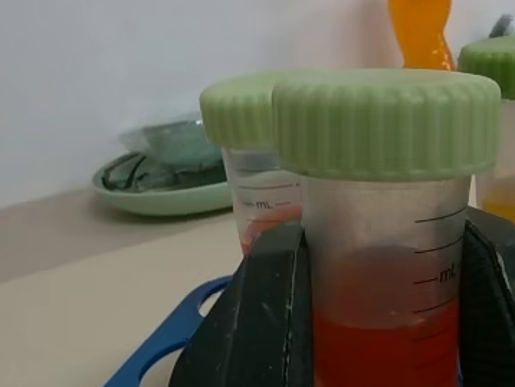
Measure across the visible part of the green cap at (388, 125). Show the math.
Real size ≈ 3.1 cm
Opposite edges: (275, 125), (498, 125)
Size in the image = 498 - 275 = 223 px
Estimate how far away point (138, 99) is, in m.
0.542
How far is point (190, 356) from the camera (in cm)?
6.6
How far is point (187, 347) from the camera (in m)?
0.067
